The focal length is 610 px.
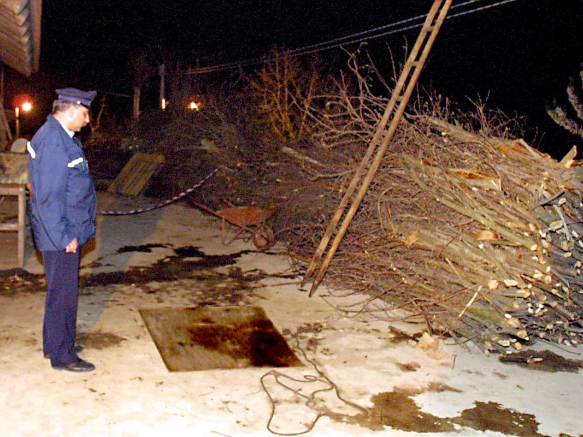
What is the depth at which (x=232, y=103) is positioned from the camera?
15.8 metres

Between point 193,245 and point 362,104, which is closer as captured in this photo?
point 362,104

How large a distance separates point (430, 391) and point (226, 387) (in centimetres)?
163

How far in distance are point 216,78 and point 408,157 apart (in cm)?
2734

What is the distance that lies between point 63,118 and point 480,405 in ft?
12.7

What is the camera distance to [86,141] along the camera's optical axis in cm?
2667

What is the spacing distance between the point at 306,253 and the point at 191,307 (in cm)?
237

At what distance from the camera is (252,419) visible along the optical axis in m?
4.20

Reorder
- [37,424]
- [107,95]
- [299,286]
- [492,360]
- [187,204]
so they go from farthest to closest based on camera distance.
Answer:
1. [107,95]
2. [187,204]
3. [299,286]
4. [492,360]
5. [37,424]

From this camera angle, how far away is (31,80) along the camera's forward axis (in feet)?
113

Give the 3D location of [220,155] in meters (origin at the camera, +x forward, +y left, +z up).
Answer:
(13.25, 1.55, 1.38)

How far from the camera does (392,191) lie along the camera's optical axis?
710cm

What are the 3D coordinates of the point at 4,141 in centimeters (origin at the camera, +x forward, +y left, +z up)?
(1195, 565, 151)

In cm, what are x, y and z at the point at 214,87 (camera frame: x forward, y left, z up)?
(2811, 356, 608)

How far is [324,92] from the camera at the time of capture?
1556 centimetres

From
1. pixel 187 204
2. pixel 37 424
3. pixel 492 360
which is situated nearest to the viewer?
pixel 37 424

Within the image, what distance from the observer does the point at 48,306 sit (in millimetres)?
4565

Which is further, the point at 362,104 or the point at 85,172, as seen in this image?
the point at 362,104

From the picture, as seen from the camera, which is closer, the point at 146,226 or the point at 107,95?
the point at 146,226

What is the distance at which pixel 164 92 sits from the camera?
110ft

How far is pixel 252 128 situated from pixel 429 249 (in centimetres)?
778

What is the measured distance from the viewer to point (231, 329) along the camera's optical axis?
19.4 feet

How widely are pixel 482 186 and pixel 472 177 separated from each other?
0.24 metres
